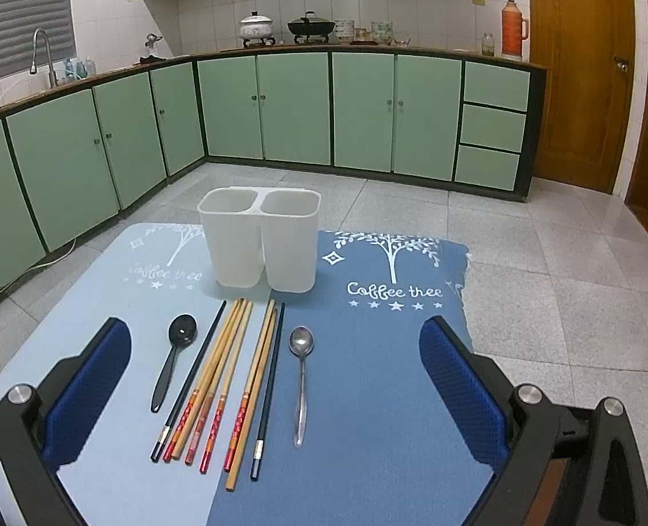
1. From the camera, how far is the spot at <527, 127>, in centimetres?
155.1 cm
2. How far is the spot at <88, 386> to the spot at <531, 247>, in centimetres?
173.8 cm
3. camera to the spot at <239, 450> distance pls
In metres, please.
0.286 m
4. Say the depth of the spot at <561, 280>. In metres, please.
1.260 m
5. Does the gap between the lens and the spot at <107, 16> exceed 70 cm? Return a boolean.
true
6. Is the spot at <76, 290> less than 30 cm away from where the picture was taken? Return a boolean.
false
